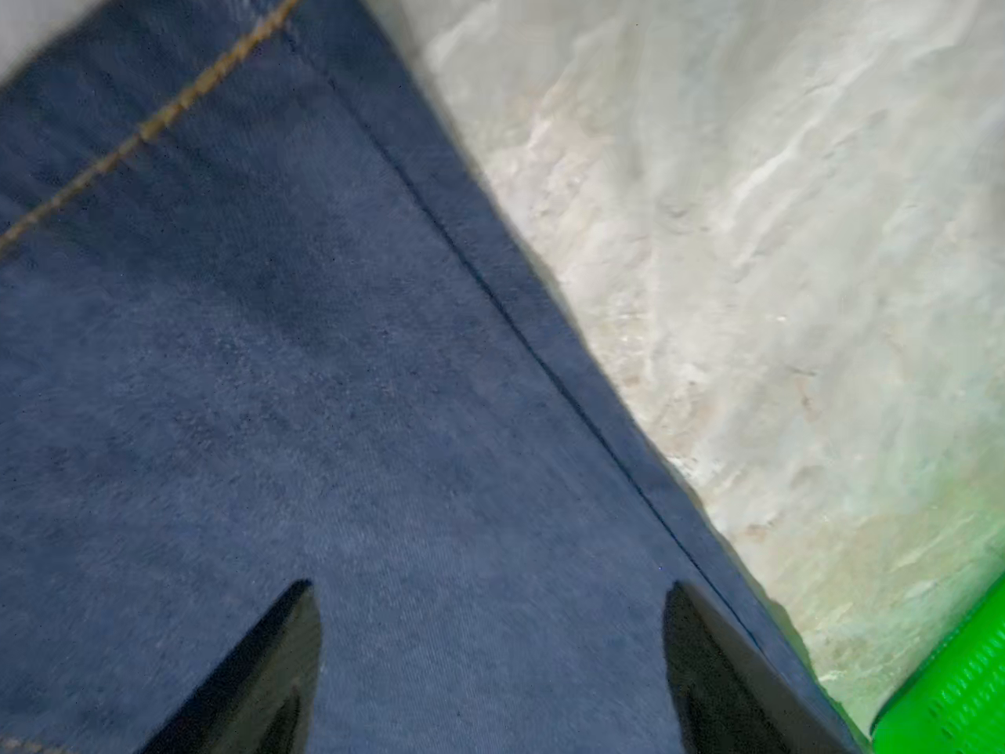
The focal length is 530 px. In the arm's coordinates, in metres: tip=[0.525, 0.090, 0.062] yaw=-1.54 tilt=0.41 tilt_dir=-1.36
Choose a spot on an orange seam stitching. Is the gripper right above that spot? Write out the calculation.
Orange seam stitching: at (212, 76)
Where the gripper would land: (411, 447)
Offset right in the picture ≈ -0.030 m
Offset up in the picture ≈ 0.083 m
Picture right, in the arm's axes = (cos(yaw), sin(yaw)) = (cos(-1.54), sin(-1.54)) = (0.031, -1.000)
Picture up, in the arm's axes = (-sin(yaw), cos(yaw)) = (1.000, 0.031)
Move = offset right · picture right + offset up · picture up = -0.030 · (0.031, -1.000) + 0.083 · (1.000, 0.031) = (0.082, 0.033) m
Goal = tip + move = (0.525, 0.090) + (0.082, 0.033) = (0.607, 0.123) m
Distance to move = √(0.082² + 0.033²) = 0.088 m
Lined up (within 0.02 m)? 0.088 ≥ 0.02, so no
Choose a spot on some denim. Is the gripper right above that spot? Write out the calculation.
Denim: at (259, 376)
Where the gripper would land: (411, 447)
Offset right in the picture ≈ -0.031 m
Offset up in the picture ≈ 0.027 m
Picture right, in the arm's axes = (cos(yaw), sin(yaw)) = (cos(-1.54), sin(-1.54)) = (0.031, -1.000)
Picture up, in the arm's axes = (-sin(yaw), cos(yaw)) = (1.000, 0.031)
Move = offset right · picture right + offset up · picture up = -0.031 · (0.031, -1.000) + 0.027 · (1.000, 0.031) = (0.026, 0.032) m
Goal = tip + move = (0.525, 0.090) + (0.026, 0.032) = (0.551, 0.122) m
Distance to move = √(0.026² + 0.032²) = 0.041 m
Lined up (within 0.02 m)? 0.041 ≥ 0.02, so no
